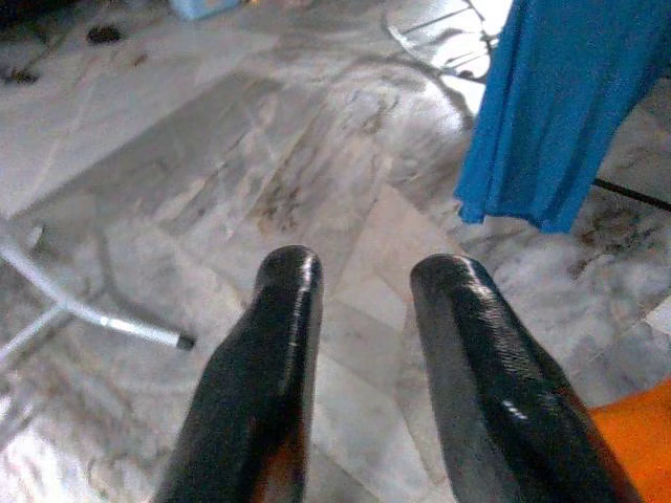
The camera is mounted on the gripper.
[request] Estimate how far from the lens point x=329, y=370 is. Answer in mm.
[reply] about 826 mm
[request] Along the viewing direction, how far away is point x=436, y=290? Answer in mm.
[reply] about 86 mm
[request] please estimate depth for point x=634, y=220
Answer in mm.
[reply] about 1039 mm
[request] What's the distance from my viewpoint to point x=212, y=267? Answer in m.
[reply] about 0.982 m
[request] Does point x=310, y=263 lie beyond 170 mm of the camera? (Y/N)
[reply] N
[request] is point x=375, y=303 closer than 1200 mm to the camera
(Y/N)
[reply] Y
